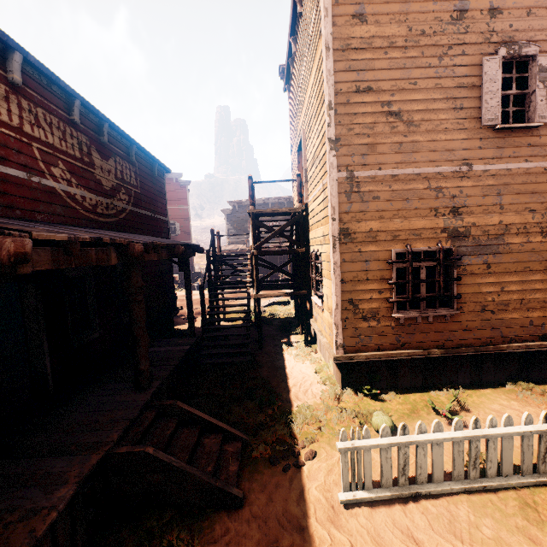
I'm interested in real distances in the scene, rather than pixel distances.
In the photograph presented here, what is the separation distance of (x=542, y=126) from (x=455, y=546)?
25.7ft

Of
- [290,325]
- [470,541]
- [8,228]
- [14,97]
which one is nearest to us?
[8,228]

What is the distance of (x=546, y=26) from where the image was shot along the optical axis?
18.8ft

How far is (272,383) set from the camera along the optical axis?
7.13 metres

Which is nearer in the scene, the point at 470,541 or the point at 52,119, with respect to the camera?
the point at 470,541

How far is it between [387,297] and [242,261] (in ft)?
94.2

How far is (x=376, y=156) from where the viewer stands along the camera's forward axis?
590cm

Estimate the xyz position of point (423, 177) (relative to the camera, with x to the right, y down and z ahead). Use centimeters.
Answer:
(326, -209, 594)

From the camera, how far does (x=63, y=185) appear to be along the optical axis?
577 centimetres

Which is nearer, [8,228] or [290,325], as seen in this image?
[8,228]

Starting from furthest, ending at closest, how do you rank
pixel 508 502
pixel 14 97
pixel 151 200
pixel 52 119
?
pixel 151 200, pixel 52 119, pixel 14 97, pixel 508 502

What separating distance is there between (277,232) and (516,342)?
22.5 ft

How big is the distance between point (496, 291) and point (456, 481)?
4271 mm

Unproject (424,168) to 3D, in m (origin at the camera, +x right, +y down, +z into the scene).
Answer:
(3.27, -2.27, 5.92)

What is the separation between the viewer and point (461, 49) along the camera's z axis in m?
5.74

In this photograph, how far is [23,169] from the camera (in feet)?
15.9

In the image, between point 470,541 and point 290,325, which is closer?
point 470,541

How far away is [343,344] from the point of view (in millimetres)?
6227

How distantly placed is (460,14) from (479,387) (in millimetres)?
8139

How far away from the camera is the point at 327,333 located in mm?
7082

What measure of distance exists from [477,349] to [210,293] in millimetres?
8138

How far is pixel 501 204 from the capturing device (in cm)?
603

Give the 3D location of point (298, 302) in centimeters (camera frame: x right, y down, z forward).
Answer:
(101, 119, 1099)
